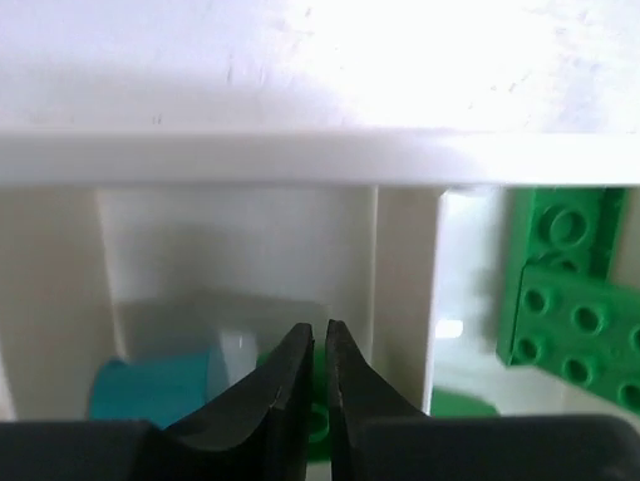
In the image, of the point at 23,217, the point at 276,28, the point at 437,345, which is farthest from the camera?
the point at 437,345

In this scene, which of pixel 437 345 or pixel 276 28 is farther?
pixel 437 345

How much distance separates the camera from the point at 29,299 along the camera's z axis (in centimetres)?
11.1

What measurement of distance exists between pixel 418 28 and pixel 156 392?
0.13 metres

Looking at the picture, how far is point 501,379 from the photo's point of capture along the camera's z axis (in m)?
0.18

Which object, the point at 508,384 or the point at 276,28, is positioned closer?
the point at 276,28

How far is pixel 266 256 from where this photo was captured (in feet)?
0.53

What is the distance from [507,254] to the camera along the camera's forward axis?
0.16 meters

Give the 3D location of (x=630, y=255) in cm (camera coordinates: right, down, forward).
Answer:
(9.4, 0.4, 14.6)

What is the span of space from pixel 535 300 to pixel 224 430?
0.353 ft

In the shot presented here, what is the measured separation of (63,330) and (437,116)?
0.12 m

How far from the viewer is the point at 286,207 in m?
0.16

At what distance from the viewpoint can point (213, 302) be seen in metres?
0.16

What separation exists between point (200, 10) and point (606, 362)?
14.7cm

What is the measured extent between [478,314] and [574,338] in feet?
0.12

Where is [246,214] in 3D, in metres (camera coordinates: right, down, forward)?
(-0.023, -0.008, 0.157)

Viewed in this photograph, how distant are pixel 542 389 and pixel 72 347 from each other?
16.0 cm

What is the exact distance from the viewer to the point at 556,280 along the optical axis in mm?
137

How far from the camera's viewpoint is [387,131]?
0.15 metres

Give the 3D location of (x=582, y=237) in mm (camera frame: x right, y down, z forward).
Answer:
(80, -1, 148)

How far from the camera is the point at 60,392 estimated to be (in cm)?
12.1

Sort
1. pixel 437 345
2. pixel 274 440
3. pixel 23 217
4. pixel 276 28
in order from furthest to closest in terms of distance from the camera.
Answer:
pixel 437 345 → pixel 276 28 → pixel 23 217 → pixel 274 440

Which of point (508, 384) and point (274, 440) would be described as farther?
point (508, 384)
